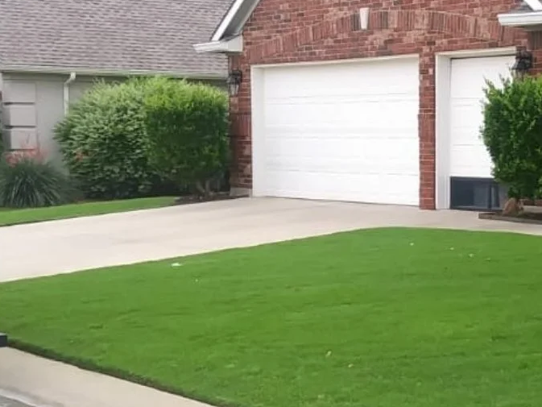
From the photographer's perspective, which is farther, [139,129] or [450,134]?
[139,129]

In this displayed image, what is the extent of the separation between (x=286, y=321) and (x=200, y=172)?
14.6 meters

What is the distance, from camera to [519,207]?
63.9 ft

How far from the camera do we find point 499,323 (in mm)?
10577

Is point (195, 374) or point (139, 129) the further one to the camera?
point (139, 129)

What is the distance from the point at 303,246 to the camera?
1683 centimetres

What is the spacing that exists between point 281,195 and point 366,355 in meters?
15.7

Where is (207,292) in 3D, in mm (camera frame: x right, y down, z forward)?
(-588, 830, 13285)

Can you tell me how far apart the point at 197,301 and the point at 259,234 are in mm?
6445

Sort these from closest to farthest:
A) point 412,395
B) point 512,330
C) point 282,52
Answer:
point 412,395
point 512,330
point 282,52

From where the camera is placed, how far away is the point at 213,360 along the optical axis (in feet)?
33.4

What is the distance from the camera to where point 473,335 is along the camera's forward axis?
1020 cm

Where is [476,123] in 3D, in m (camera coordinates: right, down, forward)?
(3.10, -1.21, 21.00)

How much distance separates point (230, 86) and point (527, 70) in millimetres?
8221

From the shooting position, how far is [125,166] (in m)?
28.0

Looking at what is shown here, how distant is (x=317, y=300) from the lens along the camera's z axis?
486 inches

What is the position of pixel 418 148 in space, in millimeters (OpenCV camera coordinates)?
(2310, -861, 21887)

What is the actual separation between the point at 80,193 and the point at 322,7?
23.5 feet

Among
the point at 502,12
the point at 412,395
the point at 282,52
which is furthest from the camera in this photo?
the point at 282,52

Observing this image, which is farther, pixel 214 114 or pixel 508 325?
pixel 214 114

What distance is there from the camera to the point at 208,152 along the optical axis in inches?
1010

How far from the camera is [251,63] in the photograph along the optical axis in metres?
25.7

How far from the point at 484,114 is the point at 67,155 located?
38.6ft
